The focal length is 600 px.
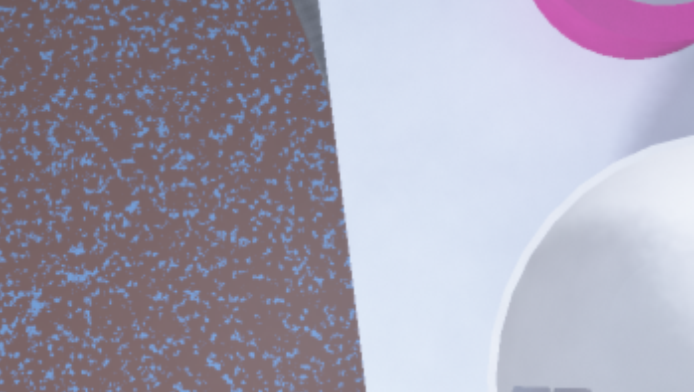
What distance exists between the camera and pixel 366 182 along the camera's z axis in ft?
0.89

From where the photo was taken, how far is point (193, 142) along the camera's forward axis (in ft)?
3.69

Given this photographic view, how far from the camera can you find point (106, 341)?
1.19m

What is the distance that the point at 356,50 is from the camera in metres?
0.27
